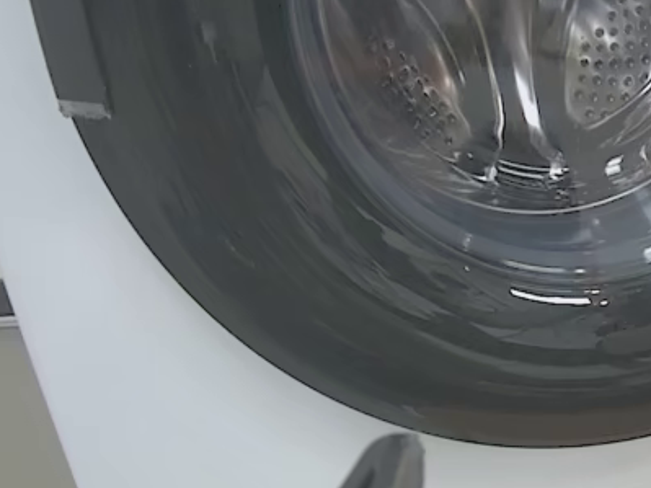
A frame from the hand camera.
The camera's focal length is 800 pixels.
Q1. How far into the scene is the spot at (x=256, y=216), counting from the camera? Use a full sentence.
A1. The distance between the lens and the spot at (x=256, y=216) is 44.9cm.

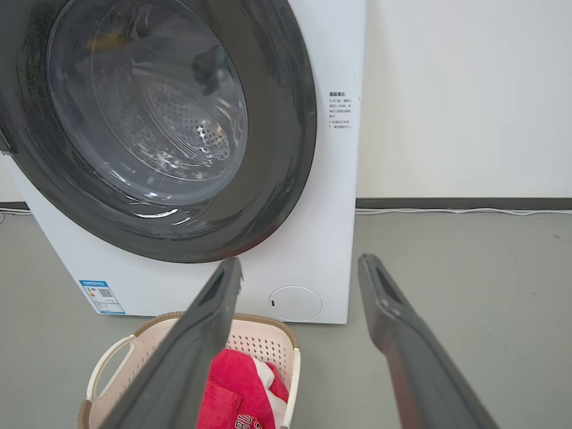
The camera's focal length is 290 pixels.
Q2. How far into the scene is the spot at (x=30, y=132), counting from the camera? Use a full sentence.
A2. The distance between the lens and the spot at (x=30, y=132) is 47.0cm.

